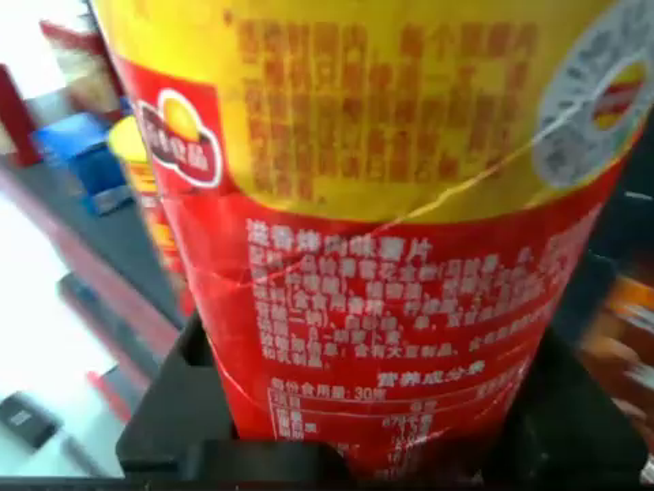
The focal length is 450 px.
depth at the spot at pixel (64, 334) ... 148.6 centimeters
the spot at pixel (12, 162) to the spot at pixel (132, 276) dist ... 36.9 centimeters
distance from camera to the spot at pixel (12, 162) ... 70.9 centimeters
